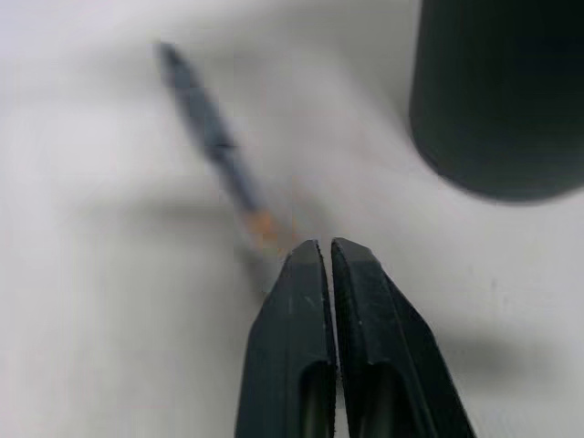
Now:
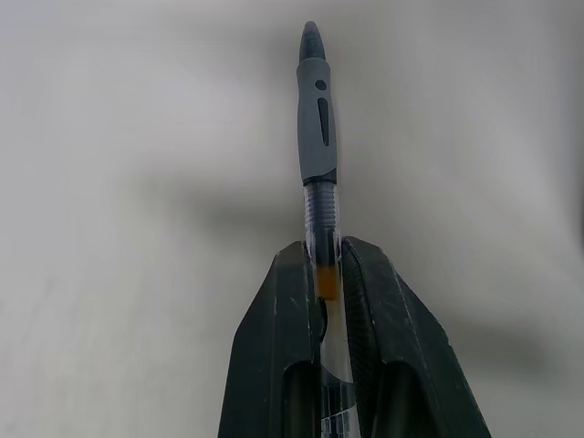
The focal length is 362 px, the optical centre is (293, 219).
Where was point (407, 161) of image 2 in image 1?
[270, 139]
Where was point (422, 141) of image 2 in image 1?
[277, 118]
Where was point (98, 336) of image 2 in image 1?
[58, 393]
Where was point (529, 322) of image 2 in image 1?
[411, 229]
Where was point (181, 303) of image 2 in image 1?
[120, 333]
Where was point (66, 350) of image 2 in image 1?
[33, 419]
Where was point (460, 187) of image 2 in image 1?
[319, 143]
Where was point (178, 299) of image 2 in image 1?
[117, 331]
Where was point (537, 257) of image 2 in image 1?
[400, 174]
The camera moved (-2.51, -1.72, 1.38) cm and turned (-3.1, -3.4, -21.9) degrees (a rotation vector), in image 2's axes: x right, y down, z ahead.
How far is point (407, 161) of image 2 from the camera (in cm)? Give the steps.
Same point in image 1: (270, 139)
Lens distortion: small
With the camera's turn undone = (270, 139) rotated by (3.1, 3.4, 21.9) degrees = (326, 120)
Disparity in x = 326 - 407 = -81 px
Pixels from centre = 326 - 293 = 33 px
Depth = (focal length · move right - pixels from centre · move ahead) / disparity = (362 · (-2.51) - 33 · 1.38) / (-81) = (-908.62 - 45.54) / (-81) = -954.16 / (-81) = 11.8 cm
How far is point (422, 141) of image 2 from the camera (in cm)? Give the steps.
Same point in image 1: (277, 118)
Lens distortion: small
With the camera's turn undone = (277, 118) rotated by (3.1, 3.4, 21.9) degrees = (341, 102)
Disparity in x = 341 - 422 = -81 px
Pixels from centre = 341 - 293 = 48 px
Depth = (focal length · move right - pixels from centre · move ahead) / disparity = (362 · (-2.51) - 48 · 1.38) / (-81) = (-908.62 - 66.24) / (-81) = -974.86 / (-81) = 12.0 cm
